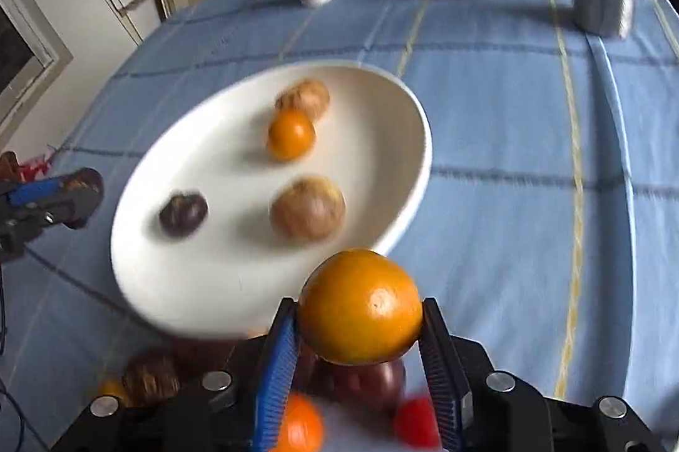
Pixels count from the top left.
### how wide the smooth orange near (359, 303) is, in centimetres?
3.6cm

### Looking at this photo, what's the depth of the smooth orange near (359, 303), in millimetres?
104mm

